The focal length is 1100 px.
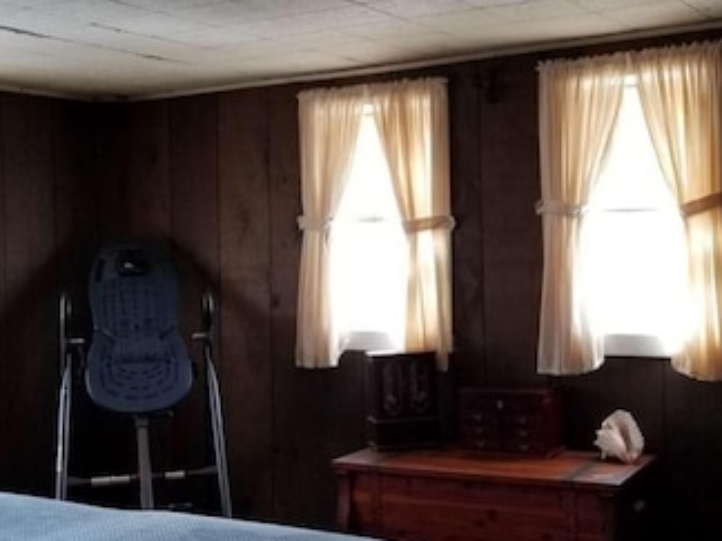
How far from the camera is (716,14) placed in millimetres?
4394

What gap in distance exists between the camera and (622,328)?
4.87m

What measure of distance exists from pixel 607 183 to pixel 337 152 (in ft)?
4.50

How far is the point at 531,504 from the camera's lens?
4.47 metres

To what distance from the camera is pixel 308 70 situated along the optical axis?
18.1ft

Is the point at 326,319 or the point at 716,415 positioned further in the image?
the point at 326,319

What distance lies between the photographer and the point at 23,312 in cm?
600

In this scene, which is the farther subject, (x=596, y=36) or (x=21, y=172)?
(x=21, y=172)

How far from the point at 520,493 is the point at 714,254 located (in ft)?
4.16

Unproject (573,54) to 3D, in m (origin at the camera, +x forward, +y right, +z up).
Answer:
(4.89, 0.95, 0.97)

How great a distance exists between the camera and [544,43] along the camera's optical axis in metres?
4.90

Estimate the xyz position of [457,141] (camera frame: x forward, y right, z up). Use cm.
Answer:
(523, 46, 61)

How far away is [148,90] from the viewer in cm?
607

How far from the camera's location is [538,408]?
15.7 ft

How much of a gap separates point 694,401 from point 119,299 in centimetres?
286

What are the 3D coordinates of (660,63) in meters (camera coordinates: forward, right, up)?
(4.64, 1.27, 0.88)

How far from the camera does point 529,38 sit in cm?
480

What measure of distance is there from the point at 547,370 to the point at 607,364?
0.89 feet

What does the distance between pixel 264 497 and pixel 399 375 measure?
133 cm

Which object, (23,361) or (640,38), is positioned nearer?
(640,38)

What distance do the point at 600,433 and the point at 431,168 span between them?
4.80ft
